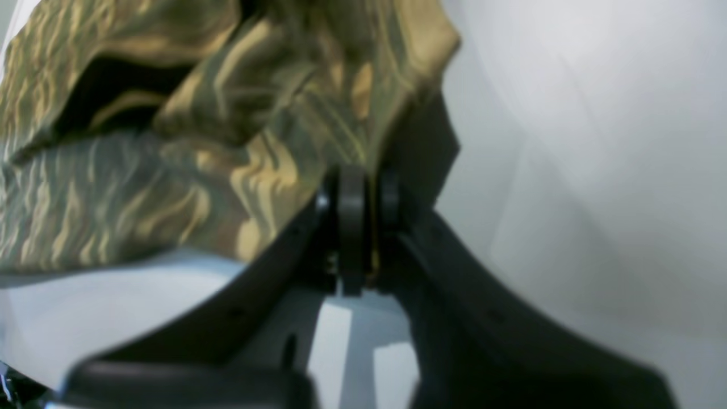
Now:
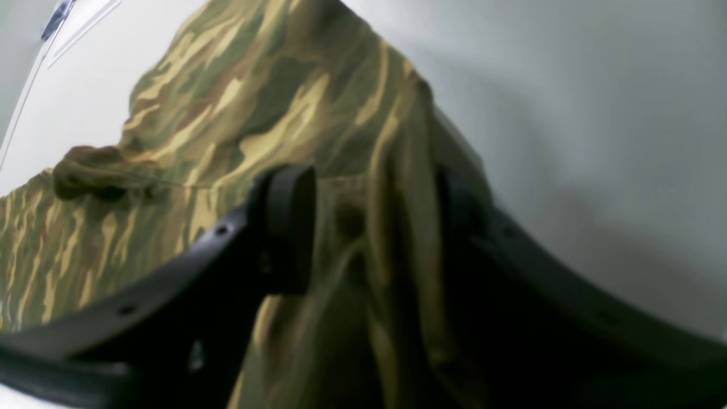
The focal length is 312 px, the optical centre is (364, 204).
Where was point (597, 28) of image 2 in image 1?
out of view
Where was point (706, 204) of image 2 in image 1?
out of view
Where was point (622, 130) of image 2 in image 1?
out of view
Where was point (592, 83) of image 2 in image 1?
out of view
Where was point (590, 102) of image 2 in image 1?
out of view
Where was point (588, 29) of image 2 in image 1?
out of view
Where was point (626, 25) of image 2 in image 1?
out of view
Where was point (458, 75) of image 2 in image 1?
out of view
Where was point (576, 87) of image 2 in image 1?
out of view
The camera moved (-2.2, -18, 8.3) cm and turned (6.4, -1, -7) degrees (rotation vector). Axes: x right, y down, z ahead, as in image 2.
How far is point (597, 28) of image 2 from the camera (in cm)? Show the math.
Match in image 1: out of view, so can't triangulate
Depth by eye: about 10.9 cm
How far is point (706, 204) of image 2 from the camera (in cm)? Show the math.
Match in image 1: out of view, so can't triangulate
Depth by eye: about 8.5 cm
